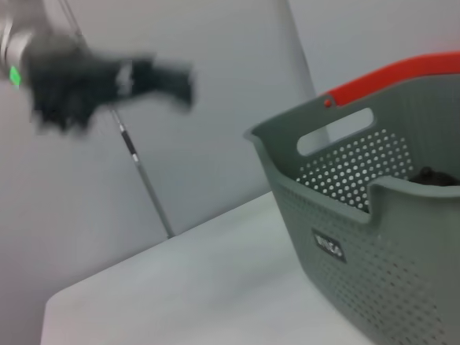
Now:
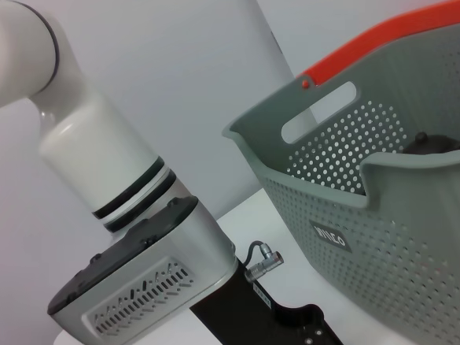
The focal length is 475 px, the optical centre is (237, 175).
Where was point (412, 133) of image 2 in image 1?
[418, 166]
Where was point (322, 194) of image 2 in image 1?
[328, 206]
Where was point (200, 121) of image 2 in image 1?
[220, 119]
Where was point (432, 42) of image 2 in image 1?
[452, 85]
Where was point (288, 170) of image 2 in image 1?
[297, 179]
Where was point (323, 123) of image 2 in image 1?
[337, 142]
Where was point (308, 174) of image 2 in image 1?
[316, 187]
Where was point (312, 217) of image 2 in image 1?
[315, 225]
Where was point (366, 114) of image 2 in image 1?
[379, 141]
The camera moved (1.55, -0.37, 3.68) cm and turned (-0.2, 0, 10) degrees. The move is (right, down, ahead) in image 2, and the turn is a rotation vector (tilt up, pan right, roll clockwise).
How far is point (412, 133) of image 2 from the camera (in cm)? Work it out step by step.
In image 1: (418, 166)
Lens distortion: small
Corrected for the turn = (418, 166) rotated by (0.2, 0, -10) degrees = (414, 133)
Disparity in x = 414 - 412 = 2 px, too small to triangulate
Depth ≈ 59.7 cm
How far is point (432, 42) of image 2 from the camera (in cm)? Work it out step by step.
In image 1: (452, 85)
Lens distortion: small
Corrected for the turn = (452, 85) rotated by (0.2, 0, -10) degrees = (433, 47)
Disparity in y = 47 - 42 = 5 px, too small to triangulate
Depth ≈ 51.6 cm
